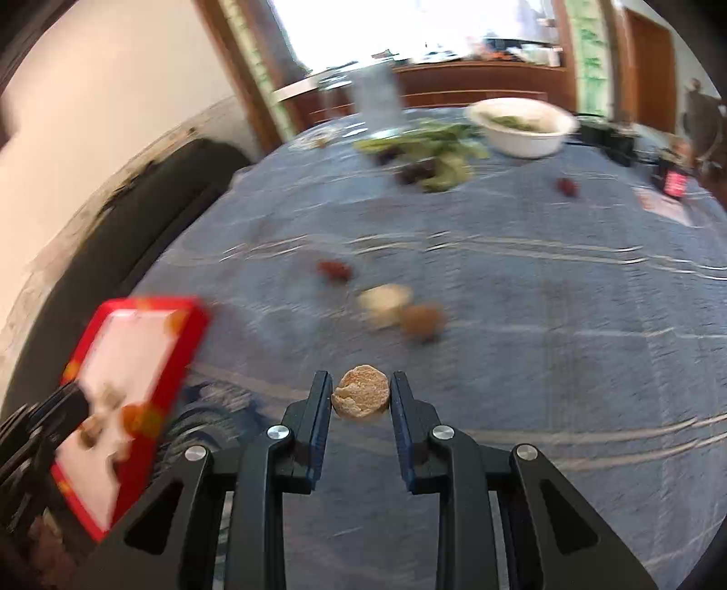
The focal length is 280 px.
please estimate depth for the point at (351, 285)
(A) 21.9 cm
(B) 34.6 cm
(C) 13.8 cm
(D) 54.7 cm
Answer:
(A) 21.9 cm
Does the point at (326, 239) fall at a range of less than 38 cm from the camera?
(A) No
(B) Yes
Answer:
(B) Yes
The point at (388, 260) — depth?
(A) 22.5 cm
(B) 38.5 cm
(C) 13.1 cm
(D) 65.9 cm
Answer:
(A) 22.5 cm
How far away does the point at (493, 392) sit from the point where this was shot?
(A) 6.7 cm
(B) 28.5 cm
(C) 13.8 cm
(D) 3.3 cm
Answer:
(C) 13.8 cm
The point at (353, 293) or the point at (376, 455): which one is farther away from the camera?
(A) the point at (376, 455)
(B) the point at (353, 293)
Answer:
(B) the point at (353, 293)
